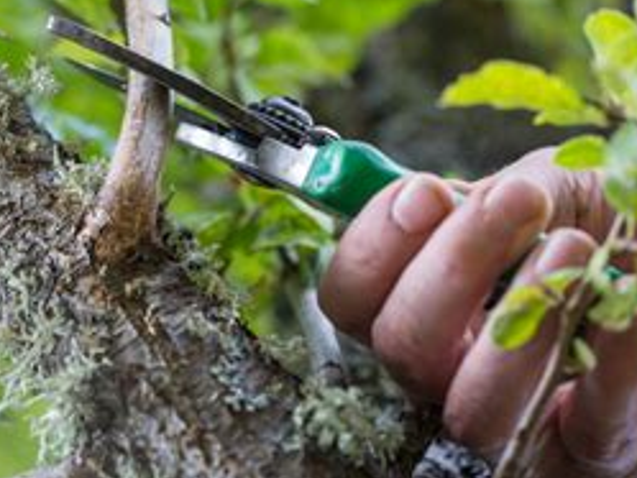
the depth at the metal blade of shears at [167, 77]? The metal blade of shears at [167, 77] appears at a camera distance of 51.2 cm.
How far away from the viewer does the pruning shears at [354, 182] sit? The distance from the camera to the pruning shears at [354, 182] is 50.2 cm.
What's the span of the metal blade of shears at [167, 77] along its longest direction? The estimated length of the metal blade of shears at [167, 77] is 6.5 cm.
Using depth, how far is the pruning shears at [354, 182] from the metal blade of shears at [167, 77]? As the crow flies, the pruning shears at [354, 182] to the metal blade of shears at [167, 77] is 5.3 cm.
